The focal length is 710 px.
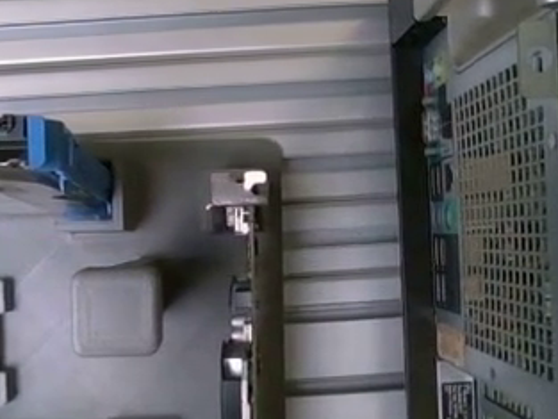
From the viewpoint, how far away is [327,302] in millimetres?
375

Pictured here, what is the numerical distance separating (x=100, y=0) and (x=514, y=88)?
0.722 feet

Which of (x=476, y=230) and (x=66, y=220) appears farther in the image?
(x=66, y=220)

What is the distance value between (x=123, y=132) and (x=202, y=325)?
10.9 centimetres

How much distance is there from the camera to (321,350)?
374 mm

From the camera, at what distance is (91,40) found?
37.1 centimetres

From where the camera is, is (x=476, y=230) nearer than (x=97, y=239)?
Yes

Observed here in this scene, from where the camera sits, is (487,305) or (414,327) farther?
(414,327)

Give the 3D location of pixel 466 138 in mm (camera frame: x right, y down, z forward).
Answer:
(79, -30, 310)

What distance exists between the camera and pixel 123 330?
0.741 feet

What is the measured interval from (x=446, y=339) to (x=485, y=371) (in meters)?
0.050

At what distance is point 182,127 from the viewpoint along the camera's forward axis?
372 millimetres

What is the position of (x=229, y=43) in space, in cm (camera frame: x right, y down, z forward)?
(-2.7, -8.7, 37.6)

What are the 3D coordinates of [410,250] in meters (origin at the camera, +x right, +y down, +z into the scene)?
(0.066, 0.021, 0.361)

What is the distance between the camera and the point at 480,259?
0.299 m

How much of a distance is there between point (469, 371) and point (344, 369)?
8.0cm

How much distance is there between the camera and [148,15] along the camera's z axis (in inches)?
14.71

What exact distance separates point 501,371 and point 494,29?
0.131m

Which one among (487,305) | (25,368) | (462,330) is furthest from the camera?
(25,368)

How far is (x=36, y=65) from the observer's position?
368 mm

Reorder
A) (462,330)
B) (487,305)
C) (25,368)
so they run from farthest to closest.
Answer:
(25,368) → (462,330) → (487,305)

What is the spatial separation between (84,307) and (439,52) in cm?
20.7

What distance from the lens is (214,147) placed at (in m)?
0.369
